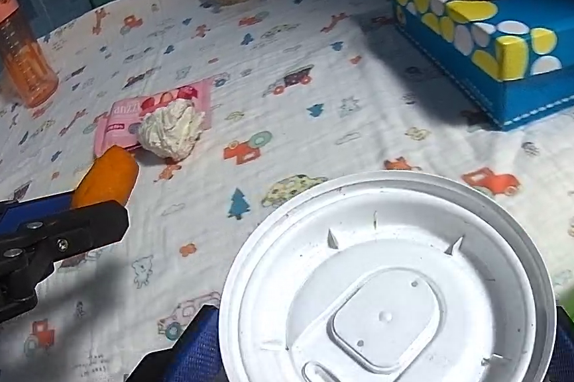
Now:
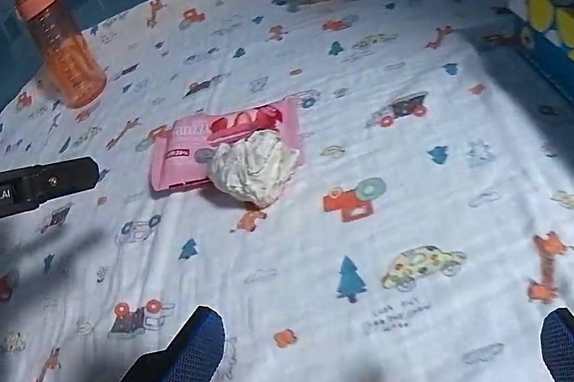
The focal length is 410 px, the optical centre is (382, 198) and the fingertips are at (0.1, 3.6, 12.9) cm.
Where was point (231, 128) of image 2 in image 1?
[157, 104]
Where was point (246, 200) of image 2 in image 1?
[165, 156]
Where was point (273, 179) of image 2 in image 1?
[184, 135]
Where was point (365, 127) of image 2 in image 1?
[262, 96]
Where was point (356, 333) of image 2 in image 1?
[240, 240]
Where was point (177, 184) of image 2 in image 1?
[113, 149]
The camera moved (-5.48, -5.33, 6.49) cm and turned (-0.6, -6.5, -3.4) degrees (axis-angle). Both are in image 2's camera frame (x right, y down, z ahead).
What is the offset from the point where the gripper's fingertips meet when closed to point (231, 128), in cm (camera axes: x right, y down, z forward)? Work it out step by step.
Match in image 1: (157, 104)
Lens distortion: too large to triangulate
Depth by eye ≈ 33.0 cm
Right of the camera ≈ -12.9 cm
Down from the camera ≈ -6.0 cm
Offset = (right, down, depth) - fingertips = (-12.9, -6.0, 33.0) - (0.1, 3.6, 12.9) = (-13.0, -9.6, 20.1) cm
Between the fingers? no
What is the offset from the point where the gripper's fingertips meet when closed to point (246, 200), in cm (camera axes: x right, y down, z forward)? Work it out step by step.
Match in image 1: (165, 156)
Lens distortion: too large to triangulate
Depth by eye ≈ 28.1 cm
Right of the camera ≈ -9.7 cm
Down from the camera ≈ 0.2 cm
Offset = (right, down, depth) - fingertips = (-9.7, 0.2, 28.1) - (0.1, 3.6, 12.9) = (-9.8, -3.4, 15.2) cm
Between the fingers? no
